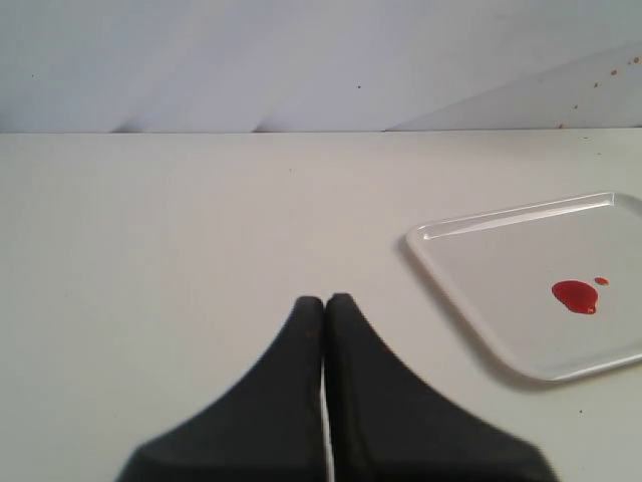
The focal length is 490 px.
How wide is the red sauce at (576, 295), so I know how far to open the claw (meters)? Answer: 0.031 meters
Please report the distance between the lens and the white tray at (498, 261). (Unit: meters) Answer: 0.421 meters
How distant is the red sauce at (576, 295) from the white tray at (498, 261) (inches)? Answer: 2.5 inches
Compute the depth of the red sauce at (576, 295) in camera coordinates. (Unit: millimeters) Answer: 384 millimeters
